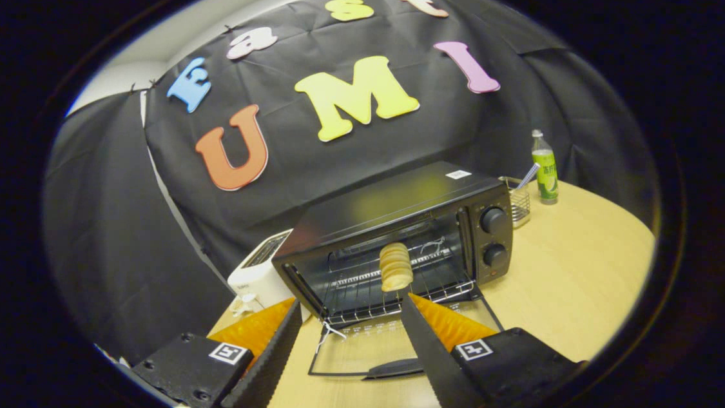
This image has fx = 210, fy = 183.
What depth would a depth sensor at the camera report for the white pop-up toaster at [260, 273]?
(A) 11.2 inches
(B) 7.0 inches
A
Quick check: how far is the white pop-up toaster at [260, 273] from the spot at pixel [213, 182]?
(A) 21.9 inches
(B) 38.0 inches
A
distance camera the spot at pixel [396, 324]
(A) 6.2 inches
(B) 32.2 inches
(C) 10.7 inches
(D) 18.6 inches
C
